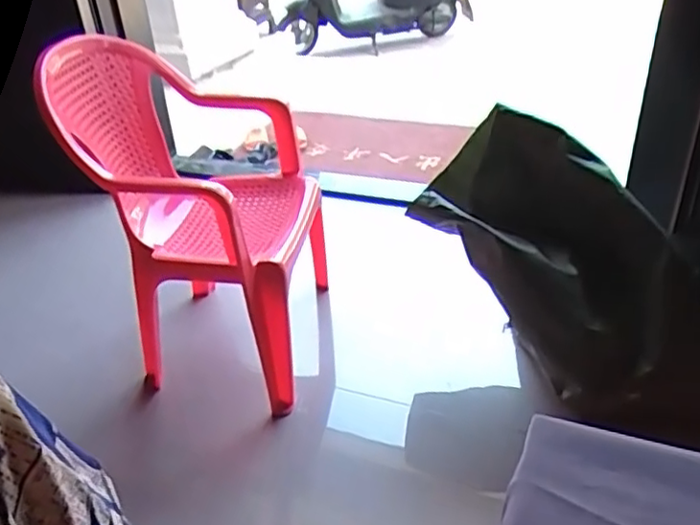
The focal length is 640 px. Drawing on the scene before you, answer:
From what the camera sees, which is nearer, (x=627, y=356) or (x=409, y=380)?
(x=627, y=356)

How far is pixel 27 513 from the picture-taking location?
250 mm

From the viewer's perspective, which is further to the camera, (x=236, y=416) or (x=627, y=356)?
(x=236, y=416)

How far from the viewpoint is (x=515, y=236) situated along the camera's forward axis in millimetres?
1235

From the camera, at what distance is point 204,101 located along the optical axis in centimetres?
141.0

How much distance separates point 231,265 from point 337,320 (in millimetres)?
1191

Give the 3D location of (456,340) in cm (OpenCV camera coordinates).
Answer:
(30.7, 22.4, 183.8)

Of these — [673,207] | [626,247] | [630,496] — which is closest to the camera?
[630,496]

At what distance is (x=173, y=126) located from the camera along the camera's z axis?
102.09 inches

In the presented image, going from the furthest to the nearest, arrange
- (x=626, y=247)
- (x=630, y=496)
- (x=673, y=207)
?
(x=673, y=207) > (x=626, y=247) > (x=630, y=496)

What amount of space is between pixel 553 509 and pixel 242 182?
1.208 metres

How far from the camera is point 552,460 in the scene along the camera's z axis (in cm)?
50.1

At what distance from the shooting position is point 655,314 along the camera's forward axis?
44.97 inches

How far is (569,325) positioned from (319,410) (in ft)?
3.350

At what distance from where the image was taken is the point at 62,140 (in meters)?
1.082

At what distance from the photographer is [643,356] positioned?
1.184 meters

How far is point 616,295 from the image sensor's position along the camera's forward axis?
3.782ft

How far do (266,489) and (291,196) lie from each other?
3.634 feet

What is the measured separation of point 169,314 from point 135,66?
85.4 cm

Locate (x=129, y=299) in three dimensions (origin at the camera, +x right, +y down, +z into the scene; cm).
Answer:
(-73.5, 12.3, 214.2)

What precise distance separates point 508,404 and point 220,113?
1737 millimetres

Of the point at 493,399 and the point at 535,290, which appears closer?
the point at 535,290

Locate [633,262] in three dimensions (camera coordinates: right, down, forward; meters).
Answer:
(0.500, 0.001, 1.126)
